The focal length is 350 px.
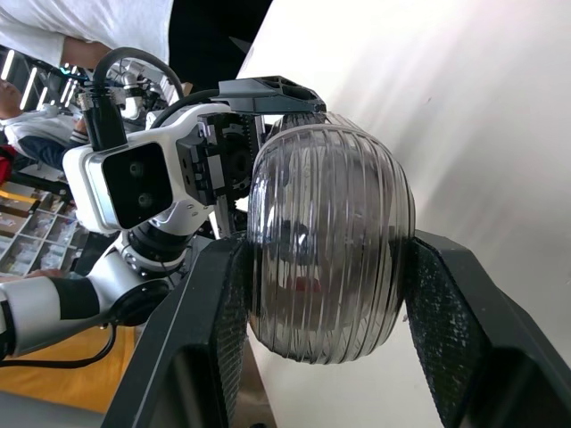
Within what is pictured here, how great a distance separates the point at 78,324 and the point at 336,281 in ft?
1.094

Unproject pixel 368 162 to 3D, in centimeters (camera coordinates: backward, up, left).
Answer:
(-8.7, 1.3, -2.0)

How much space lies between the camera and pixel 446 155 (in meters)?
0.212

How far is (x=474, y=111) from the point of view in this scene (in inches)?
8.17

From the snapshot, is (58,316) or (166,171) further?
(58,316)

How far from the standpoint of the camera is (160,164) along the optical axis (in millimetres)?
190

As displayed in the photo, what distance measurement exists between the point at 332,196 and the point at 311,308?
0.091 ft

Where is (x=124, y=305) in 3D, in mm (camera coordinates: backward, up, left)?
(-328, -86, 155)

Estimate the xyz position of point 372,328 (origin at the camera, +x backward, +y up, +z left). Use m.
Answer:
(-0.088, -0.029, -0.021)

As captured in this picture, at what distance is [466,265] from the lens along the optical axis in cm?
7.1

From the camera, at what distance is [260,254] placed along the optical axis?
0.086 metres

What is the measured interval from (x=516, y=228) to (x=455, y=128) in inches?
3.27

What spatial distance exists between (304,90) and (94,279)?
0.306 meters

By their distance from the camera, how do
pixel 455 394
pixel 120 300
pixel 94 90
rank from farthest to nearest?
1. pixel 120 300
2. pixel 94 90
3. pixel 455 394

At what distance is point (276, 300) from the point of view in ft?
0.284

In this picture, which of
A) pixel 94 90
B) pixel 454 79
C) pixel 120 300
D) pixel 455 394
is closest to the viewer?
pixel 455 394

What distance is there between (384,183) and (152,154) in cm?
14.1

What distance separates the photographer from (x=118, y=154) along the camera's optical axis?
16.9cm

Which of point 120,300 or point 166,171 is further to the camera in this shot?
point 120,300

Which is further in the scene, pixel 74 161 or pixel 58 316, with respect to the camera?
pixel 58 316

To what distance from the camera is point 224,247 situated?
8.1 cm

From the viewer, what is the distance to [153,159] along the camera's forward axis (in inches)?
7.33

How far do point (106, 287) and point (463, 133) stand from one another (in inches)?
13.06
